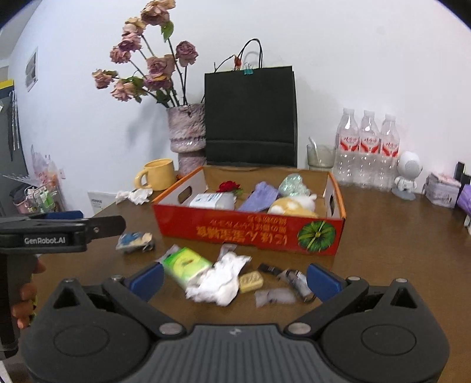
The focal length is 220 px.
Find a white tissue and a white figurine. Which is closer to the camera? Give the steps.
White tissue: pixel (218, 285), depth ≈ 26.0 cm
White figurine: pixel (409, 166), depth ≈ 45.6 cm
Compare the depths: 26.0 < 45.6
Closer: white tissue
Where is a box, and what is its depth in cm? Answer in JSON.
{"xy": [300, 234], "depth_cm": 32.2}
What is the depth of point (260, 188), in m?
0.512
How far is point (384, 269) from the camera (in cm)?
28.1
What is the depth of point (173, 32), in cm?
56.6
